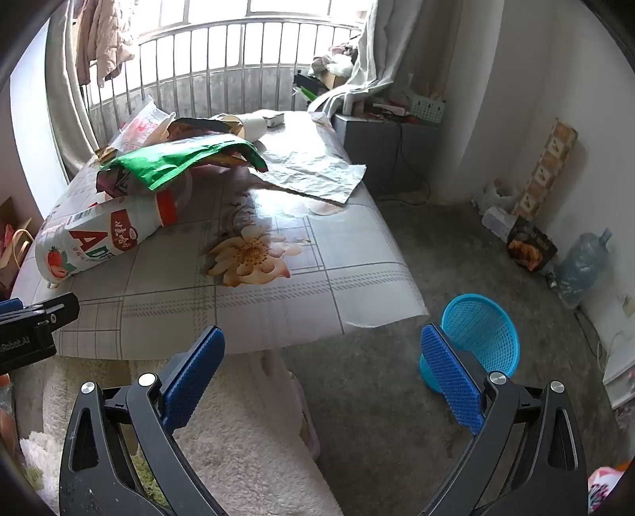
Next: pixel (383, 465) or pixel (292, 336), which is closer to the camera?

pixel (292, 336)

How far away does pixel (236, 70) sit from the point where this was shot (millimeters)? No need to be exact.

roughly 1489 millimeters

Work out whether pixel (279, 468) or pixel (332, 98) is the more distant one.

pixel (332, 98)

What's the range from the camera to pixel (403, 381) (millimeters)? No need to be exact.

roughly 598 millimeters

